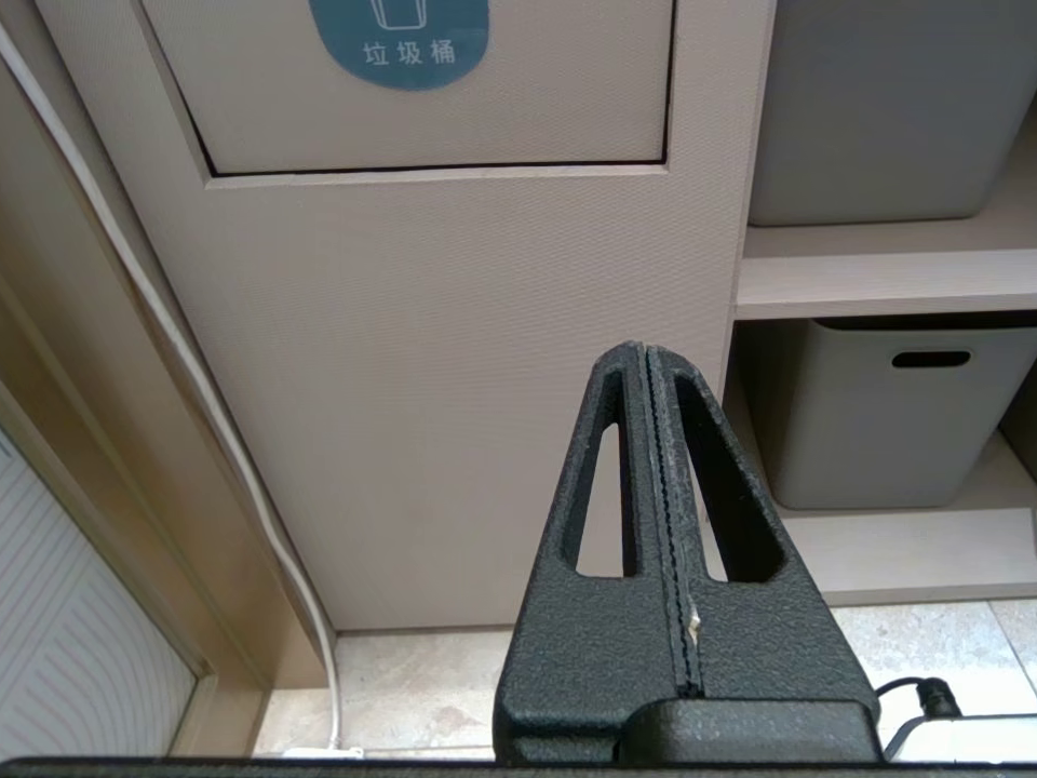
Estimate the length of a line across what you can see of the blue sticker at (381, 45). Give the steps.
True span ≈ 9.5 cm
Edge pixels: (325, 45), (486, 45)
Span in the image = 486 − 325 = 161 px
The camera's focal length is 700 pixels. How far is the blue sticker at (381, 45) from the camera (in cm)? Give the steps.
Depth = focal length × true span ÷ span in the image = 700 × 9.5 ÷ 161 = 41.3 cm
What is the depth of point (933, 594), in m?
0.852
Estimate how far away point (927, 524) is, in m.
0.908
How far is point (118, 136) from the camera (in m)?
0.432
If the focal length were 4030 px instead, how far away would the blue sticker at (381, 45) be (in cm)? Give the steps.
Depth = focal length × true span ÷ span in the image = 4030 × 9.5 ÷ 161 = 237.8 cm
